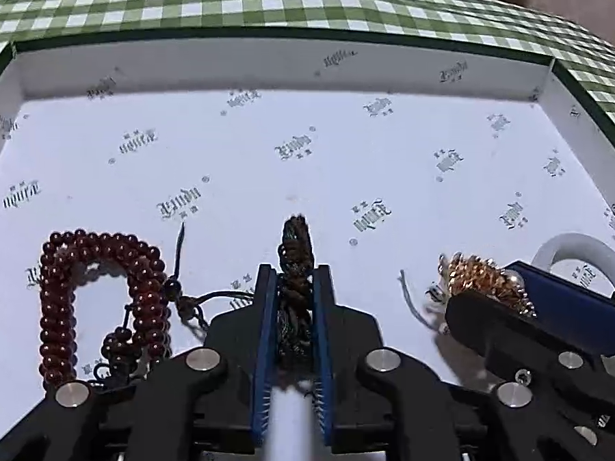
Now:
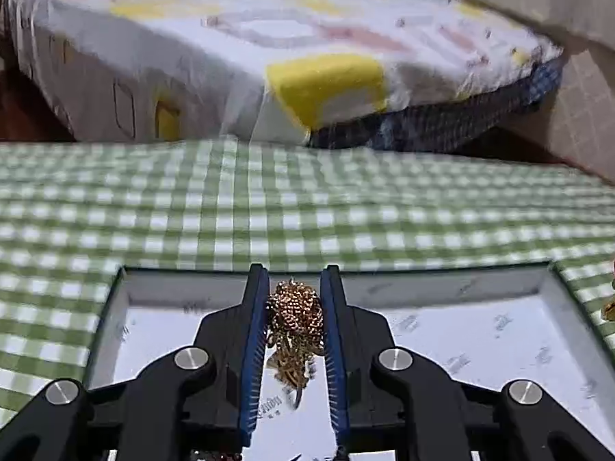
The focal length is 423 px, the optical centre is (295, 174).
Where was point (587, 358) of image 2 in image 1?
[608, 176]
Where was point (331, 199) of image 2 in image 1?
out of view
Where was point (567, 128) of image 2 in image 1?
[545, 6]
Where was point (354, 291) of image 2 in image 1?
[305, 60]
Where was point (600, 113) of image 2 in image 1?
out of view
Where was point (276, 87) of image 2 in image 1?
out of view
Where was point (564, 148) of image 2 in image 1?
hidden
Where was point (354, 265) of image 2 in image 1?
[306, 47]
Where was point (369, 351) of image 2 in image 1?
on the gripper
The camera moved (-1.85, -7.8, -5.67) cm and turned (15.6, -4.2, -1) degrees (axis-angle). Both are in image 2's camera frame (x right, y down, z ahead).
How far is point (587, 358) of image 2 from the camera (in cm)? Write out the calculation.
In image 1: (608, 176)
Lens distortion: too large to triangulate
Estimated depth ≈ 22.6 cm
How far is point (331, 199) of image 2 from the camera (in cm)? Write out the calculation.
In image 1: out of view, so can't triangulate
Estimated depth ≈ 38.0 cm
